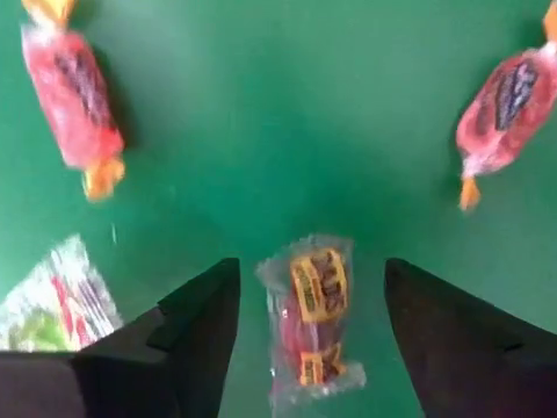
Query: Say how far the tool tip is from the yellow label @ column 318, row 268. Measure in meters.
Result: 0.004 metres
